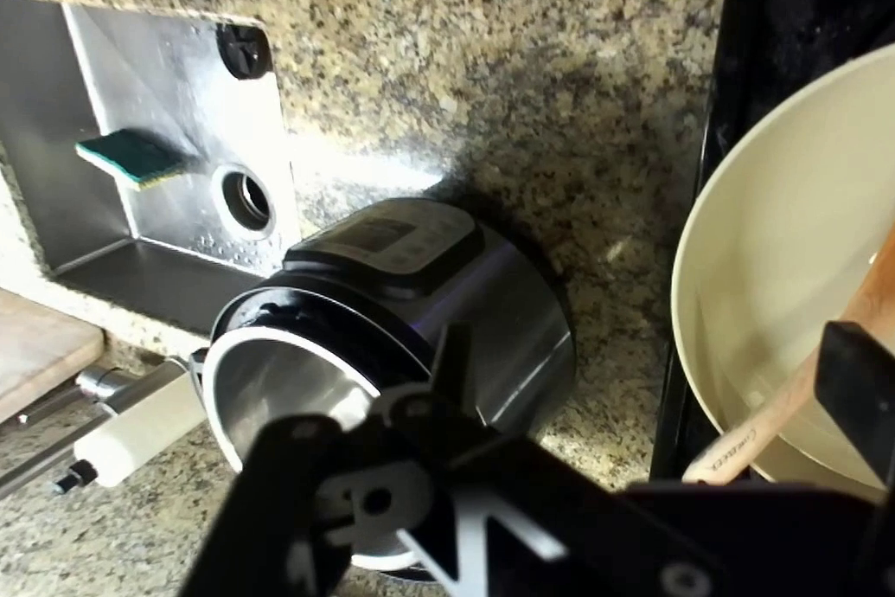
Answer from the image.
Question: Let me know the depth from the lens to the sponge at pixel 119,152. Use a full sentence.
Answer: The z-distance from the camera to the sponge at pixel 119,152 is 905 millimeters.

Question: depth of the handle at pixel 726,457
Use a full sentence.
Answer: The handle at pixel 726,457 lies at roughly 370 millimeters from the camera.

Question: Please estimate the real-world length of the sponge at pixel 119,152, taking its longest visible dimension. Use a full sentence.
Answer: The physical length of the sponge at pixel 119,152 comes to roughly 125 millimeters.

